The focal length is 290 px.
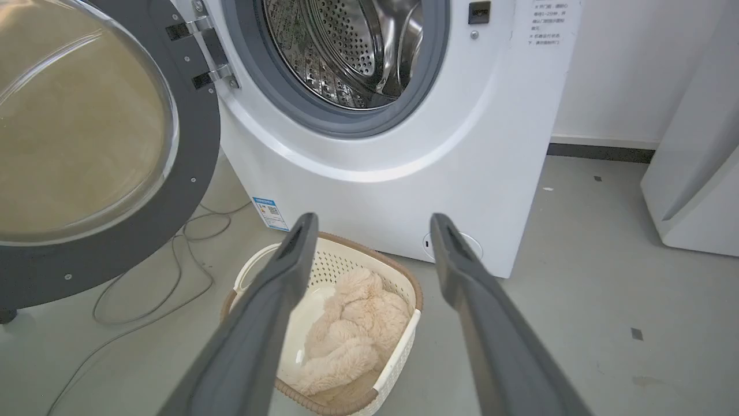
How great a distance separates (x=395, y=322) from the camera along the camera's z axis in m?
0.436

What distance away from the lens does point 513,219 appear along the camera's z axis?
45.4cm

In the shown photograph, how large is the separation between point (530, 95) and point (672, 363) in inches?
19.60

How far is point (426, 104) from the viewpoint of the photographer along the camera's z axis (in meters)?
0.401

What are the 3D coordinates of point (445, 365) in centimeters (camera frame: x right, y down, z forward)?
(13.5, 28.0, 48.6)

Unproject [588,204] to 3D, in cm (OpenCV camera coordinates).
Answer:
(55.6, 0.1, 70.2)

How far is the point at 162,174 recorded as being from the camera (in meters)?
0.446

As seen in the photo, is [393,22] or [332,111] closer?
[332,111]

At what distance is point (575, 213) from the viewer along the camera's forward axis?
68.7cm

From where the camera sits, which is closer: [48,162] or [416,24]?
[48,162]

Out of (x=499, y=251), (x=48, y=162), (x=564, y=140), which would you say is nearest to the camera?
(x=48, y=162)

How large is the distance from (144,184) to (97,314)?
1.714 feet

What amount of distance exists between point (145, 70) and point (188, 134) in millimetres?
105

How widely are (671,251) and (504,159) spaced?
509 mm

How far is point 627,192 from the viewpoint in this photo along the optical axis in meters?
0.708

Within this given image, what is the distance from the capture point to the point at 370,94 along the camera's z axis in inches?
31.01

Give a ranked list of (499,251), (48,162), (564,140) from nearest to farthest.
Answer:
1. (48,162)
2. (499,251)
3. (564,140)

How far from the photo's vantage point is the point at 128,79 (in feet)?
1.266

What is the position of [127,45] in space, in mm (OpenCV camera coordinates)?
(-323, -212, 368)

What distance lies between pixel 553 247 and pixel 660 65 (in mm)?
492

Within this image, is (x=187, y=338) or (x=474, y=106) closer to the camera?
(x=474, y=106)

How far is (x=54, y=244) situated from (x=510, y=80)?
0.635 m

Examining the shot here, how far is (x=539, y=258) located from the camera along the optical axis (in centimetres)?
61.2
